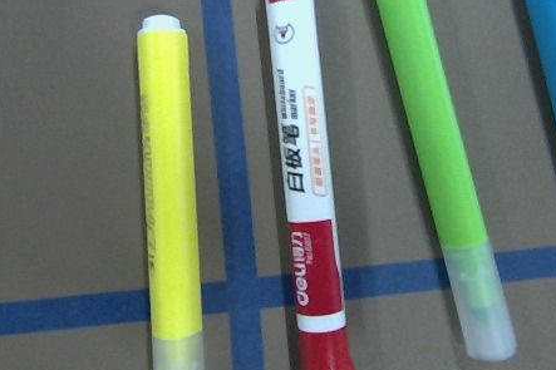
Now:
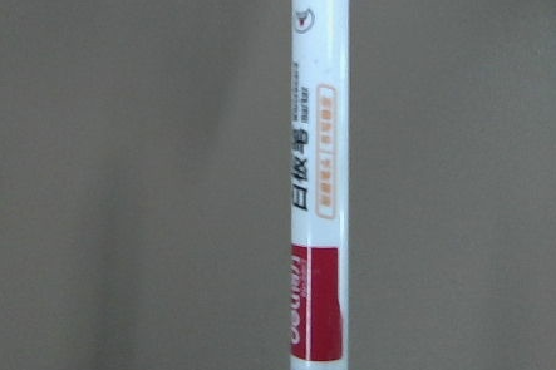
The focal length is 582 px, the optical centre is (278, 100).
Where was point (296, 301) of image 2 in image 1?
moved
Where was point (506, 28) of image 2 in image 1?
out of view
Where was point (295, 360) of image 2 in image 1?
moved
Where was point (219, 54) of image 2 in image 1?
out of view
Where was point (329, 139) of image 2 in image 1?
moved
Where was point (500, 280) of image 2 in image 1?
out of view
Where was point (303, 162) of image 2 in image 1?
moved
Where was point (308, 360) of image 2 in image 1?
moved
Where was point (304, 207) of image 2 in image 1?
moved
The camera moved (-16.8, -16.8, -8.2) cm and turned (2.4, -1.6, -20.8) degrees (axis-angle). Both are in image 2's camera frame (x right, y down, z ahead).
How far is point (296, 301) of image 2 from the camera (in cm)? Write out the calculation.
In image 1: it moved, so can't triangulate
Depth by eye ≈ 13.5 cm
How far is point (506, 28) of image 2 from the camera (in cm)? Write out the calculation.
In image 1: out of view, so can't triangulate
Depth by eye ≈ 29.4 cm
